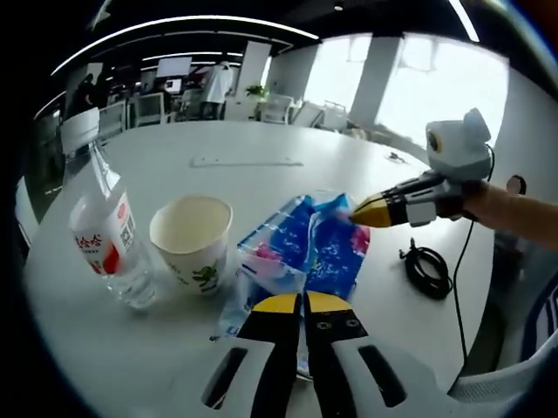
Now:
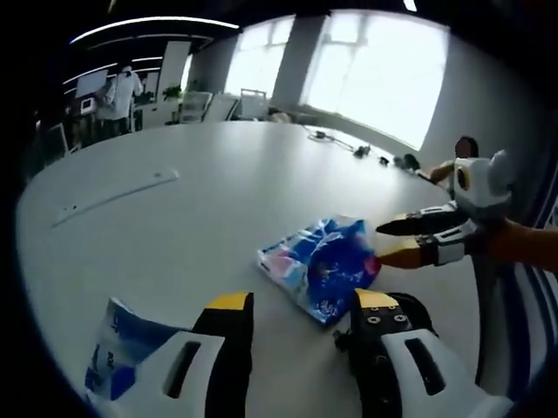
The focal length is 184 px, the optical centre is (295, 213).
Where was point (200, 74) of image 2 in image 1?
[280, 77]
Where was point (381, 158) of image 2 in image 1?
hidden
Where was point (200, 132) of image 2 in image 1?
[301, 135]
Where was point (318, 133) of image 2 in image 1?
[392, 154]
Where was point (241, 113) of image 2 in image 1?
[323, 123]
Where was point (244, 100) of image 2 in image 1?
[326, 111]
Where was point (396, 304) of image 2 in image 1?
on the gripper
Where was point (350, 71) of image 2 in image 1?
[422, 98]
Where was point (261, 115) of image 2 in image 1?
[340, 128]
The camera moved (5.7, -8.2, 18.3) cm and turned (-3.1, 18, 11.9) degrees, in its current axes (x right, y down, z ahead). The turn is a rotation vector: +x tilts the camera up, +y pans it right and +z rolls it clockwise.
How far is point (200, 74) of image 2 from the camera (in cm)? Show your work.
Match in image 1: (280, 77)
Lens distortion: too large to triangulate
Estimated depth: about 354.3 cm
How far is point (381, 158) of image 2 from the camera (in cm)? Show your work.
Match in image 1: hidden, so can't triangulate
Estimated depth: about 90.4 cm
